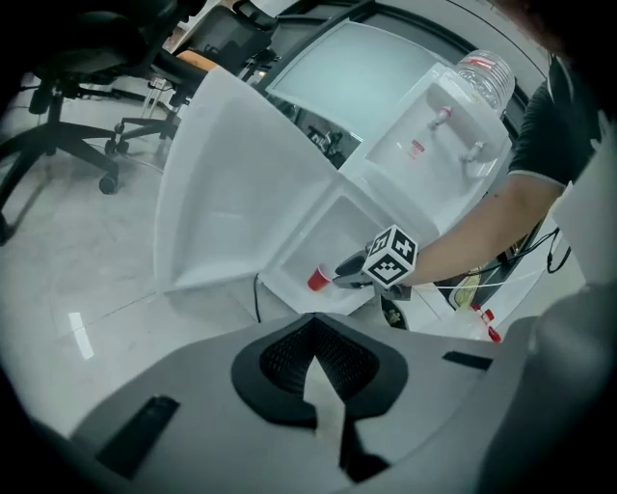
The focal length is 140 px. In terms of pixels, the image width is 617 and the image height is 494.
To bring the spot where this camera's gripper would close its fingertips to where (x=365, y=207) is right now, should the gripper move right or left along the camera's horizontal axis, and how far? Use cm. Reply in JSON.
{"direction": "right", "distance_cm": 11.9}

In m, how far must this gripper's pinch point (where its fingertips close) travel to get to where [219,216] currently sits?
0.217

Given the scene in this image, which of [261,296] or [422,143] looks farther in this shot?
[261,296]

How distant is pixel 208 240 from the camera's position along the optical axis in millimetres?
237

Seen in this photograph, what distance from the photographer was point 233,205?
0.727ft

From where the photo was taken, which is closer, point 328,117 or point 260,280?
point 260,280

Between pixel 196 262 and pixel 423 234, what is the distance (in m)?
0.476

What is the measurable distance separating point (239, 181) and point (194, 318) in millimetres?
303

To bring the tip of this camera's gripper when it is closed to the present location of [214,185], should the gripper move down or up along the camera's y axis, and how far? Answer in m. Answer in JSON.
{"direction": "up", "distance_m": 0.136}

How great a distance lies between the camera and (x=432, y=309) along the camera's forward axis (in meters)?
0.605

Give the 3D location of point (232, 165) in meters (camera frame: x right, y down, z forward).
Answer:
(-0.103, -0.107, 0.166)

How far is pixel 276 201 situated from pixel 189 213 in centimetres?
15.8

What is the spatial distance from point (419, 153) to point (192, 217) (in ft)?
1.480

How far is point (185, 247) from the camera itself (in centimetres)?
20.4

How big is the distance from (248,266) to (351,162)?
1.170ft

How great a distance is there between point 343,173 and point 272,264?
12.65 inches

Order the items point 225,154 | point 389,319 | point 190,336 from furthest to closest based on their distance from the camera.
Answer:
point 389,319 > point 190,336 > point 225,154

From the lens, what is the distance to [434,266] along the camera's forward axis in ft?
0.719

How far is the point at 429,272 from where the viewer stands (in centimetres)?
23.0

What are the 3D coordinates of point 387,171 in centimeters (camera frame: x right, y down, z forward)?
(15.1, -14.6, 24.8)

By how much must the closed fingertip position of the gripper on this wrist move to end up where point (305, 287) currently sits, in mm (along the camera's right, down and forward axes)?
(-25, 87, 374)

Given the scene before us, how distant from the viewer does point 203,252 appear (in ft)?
0.819

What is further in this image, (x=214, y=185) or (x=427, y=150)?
(x=427, y=150)

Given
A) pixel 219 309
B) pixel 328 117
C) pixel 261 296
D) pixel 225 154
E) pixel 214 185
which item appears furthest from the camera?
pixel 328 117

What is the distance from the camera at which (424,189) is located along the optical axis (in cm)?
25.6

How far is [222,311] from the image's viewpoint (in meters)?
0.314

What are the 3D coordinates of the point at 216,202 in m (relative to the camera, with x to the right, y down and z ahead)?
(-0.142, -0.066, 0.193)
